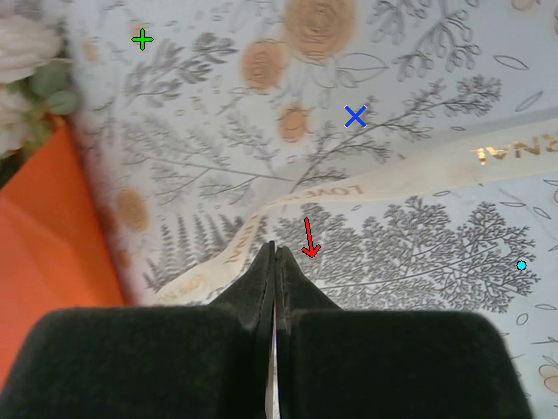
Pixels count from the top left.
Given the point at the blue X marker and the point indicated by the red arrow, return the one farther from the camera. point indicated by the red arrow
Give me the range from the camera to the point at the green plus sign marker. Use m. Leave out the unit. 0.238
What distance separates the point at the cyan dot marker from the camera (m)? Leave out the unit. 0.164
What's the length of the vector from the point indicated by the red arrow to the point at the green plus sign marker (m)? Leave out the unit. 0.190
